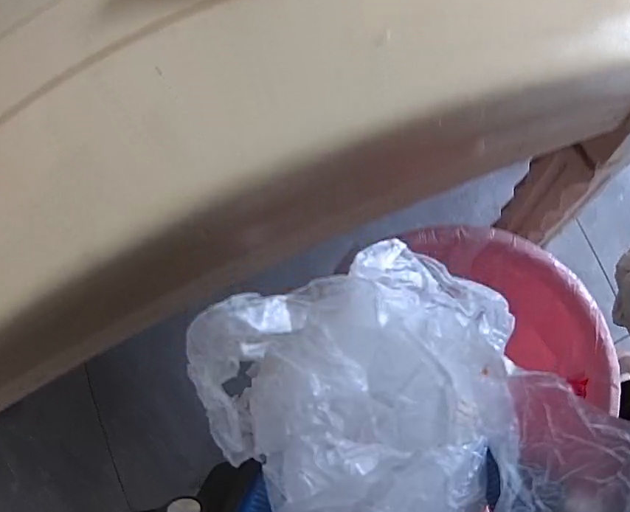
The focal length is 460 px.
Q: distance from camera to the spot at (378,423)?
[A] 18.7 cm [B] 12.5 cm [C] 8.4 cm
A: C
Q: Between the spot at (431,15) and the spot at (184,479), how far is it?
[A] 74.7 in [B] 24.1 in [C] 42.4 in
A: B
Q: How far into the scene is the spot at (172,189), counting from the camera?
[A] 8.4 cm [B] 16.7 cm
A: B
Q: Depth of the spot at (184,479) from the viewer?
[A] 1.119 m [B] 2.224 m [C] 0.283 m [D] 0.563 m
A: D
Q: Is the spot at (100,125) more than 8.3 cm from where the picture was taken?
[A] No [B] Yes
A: B
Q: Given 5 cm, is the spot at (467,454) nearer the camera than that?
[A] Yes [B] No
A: B
